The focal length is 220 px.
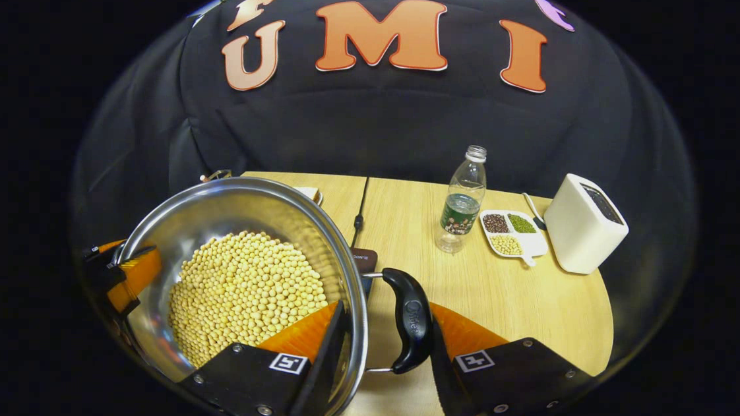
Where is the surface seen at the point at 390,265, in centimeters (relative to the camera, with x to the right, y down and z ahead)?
(3.5, 11.5, 35.8)

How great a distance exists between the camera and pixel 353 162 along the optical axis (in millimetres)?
658

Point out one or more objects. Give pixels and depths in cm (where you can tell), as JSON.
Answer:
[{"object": "clear bottle", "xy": [462, 200]}, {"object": "induction cooktop", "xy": [363, 260], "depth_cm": 31.0}, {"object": "soybeans", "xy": [245, 293]}, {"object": "wooden table", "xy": [516, 299], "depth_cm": 26.5}, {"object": "white toaster", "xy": [584, 223]}]

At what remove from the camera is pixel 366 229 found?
440mm

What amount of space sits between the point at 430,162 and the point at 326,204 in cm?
34.6

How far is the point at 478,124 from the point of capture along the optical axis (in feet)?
1.671

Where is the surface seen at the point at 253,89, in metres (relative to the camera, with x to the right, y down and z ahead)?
(-0.379, -0.434, 0.501)

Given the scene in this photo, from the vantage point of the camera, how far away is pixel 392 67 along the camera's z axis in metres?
0.430

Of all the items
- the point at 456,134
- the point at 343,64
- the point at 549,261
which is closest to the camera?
the point at 549,261

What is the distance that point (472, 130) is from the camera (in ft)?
1.726

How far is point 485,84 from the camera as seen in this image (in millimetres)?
419

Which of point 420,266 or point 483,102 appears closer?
point 420,266

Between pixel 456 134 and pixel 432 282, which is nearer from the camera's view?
pixel 432 282

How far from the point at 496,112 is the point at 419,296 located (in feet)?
2.005

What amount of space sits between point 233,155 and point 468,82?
0.866 metres

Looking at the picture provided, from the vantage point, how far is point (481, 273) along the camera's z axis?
32.5 centimetres

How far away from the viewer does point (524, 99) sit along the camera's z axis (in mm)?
414

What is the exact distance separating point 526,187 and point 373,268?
64.7 centimetres
